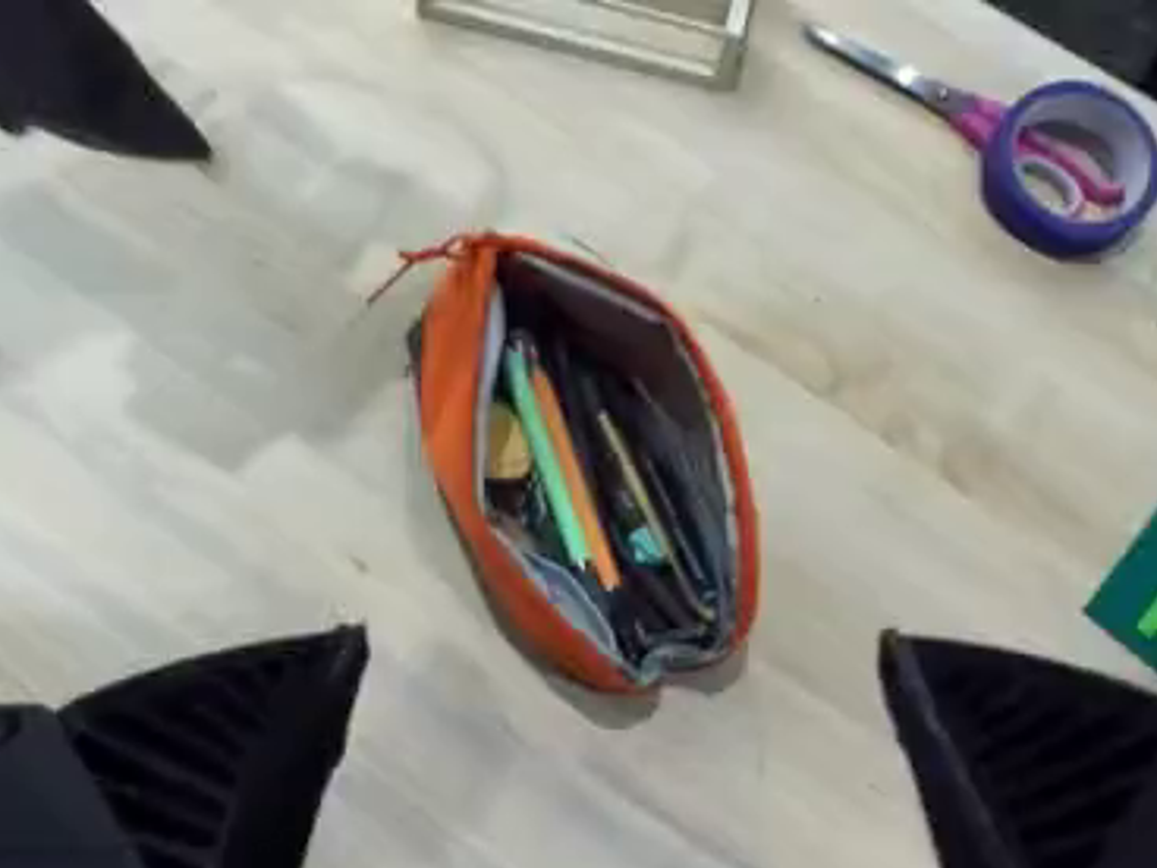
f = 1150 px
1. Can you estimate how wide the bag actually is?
Approximately 12.2 centimetres.
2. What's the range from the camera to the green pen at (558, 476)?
Depth: 51.7 centimetres.
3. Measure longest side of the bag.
Around 20.4 centimetres, longest side.
